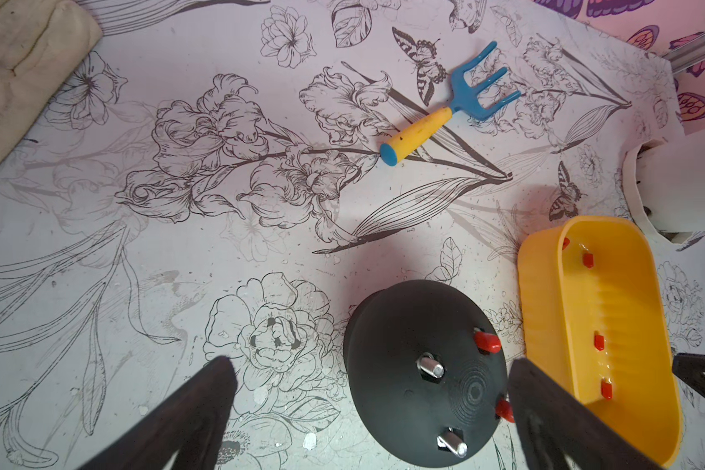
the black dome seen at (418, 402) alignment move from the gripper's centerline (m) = right: 0.03; down: 0.08
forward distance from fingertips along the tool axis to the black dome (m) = 0.04
